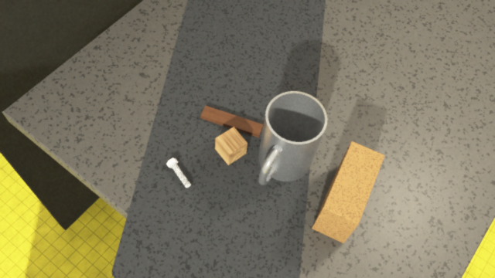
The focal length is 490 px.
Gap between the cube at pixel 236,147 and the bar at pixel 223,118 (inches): 0.5
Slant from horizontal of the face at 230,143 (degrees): 0
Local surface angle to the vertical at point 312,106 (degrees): 0
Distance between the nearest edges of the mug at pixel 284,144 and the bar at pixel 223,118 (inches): 0.4
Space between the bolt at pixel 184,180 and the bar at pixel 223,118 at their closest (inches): 3.0
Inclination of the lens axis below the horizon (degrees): 61
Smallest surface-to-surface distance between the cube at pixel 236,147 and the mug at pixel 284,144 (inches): 0.7
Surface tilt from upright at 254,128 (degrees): 89
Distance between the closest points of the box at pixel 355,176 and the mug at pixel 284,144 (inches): 1.4
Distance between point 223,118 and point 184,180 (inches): 4.3
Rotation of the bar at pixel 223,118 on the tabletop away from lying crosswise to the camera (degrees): 19
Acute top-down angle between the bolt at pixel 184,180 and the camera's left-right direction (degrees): 55
